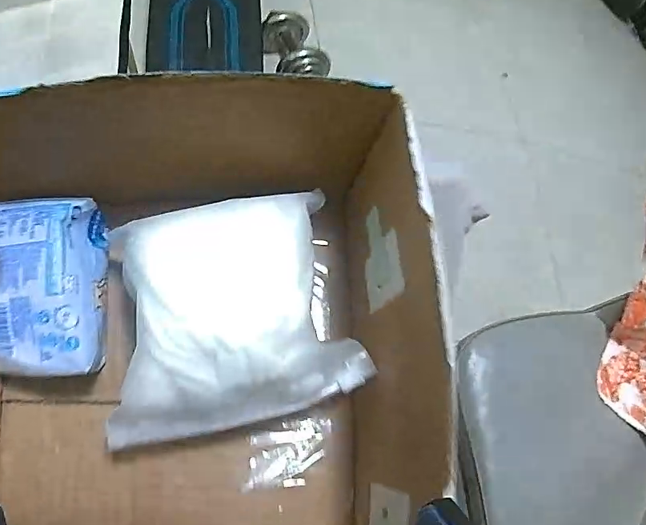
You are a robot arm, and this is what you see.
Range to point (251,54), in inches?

approx. 45.9 in

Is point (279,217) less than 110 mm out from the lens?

no

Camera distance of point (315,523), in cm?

approx. 23.9 cm

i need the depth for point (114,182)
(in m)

approx. 0.257 m

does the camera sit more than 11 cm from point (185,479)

yes

